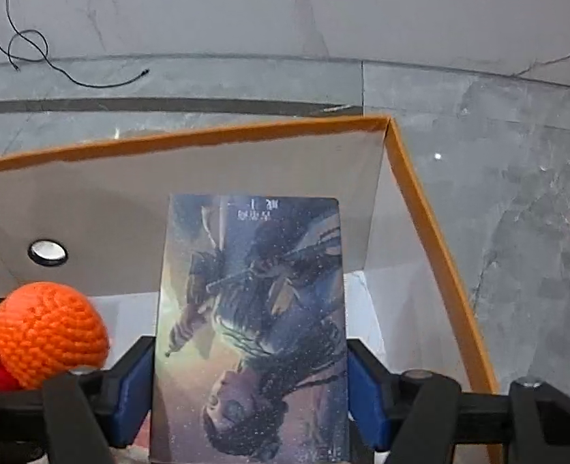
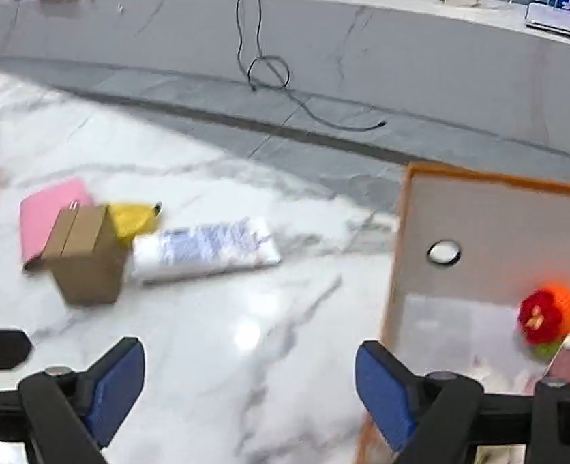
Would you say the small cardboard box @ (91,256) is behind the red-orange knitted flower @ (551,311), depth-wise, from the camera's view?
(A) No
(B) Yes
B
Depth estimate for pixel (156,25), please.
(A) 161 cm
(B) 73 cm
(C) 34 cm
A
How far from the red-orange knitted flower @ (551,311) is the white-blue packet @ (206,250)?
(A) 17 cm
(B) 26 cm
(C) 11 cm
B
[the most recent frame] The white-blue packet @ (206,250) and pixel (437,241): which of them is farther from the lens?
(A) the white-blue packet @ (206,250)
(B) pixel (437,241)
A
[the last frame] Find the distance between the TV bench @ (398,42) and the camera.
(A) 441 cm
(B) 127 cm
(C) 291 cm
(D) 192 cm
B
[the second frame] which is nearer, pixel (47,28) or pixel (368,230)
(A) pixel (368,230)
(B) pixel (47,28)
A
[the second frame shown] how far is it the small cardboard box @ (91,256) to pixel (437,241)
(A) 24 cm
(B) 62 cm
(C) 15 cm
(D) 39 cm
A
